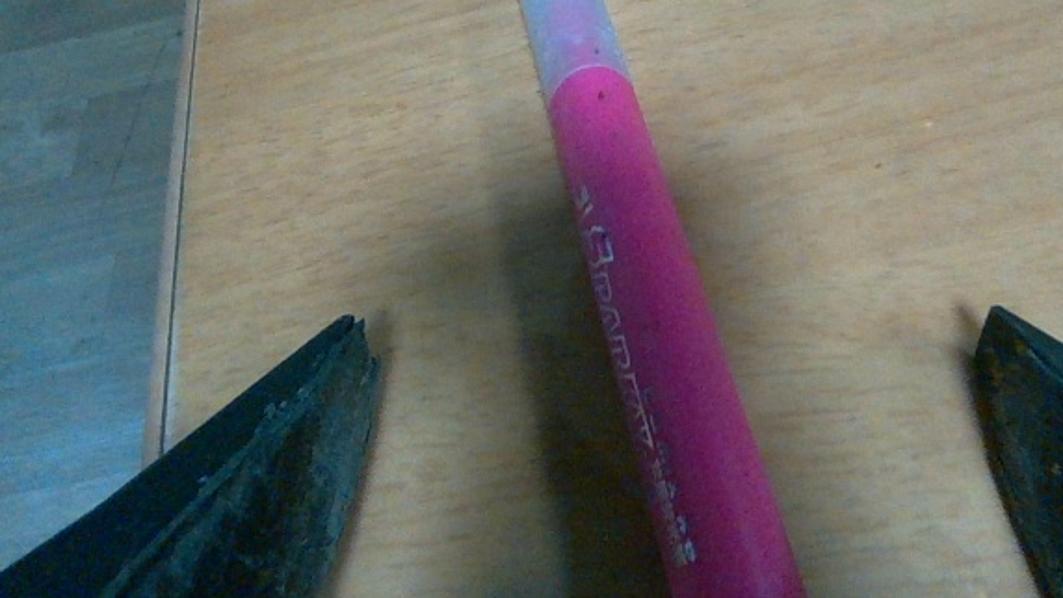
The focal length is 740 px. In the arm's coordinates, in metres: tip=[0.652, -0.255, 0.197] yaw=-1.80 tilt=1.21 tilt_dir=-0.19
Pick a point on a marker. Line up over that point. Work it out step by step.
Marker: pixel (642, 303)
Going straight down, the gripper lands at: (658, 355)
Offset right in the picture ≈ -0.001 m
Offset up in the picture ≈ 0.001 m
Picture right, in the arm's axes = (cos(yaw), sin(yaw)) = (cos(-1.80), sin(-1.80)) = (-0.227, -0.974)
Picture up, in the arm's axes = (-sin(yaw), cos(yaw)) = (0.974, -0.227)
Move = offset right × picture right + offset up × picture up = -0.001 × (-0.227, -0.974) + 0.001 × (0.974, -0.227) = (0.001, 0.001) m
Target = tip + move = (0.652, -0.255) + (0.001, 0.001) = (0.653, -0.254) m
Length of the move = √(0.001² + 0.001²) = 0.001 m
Lined up to begin with (within 0.02 m)? 0.001 < 0.02, so yes
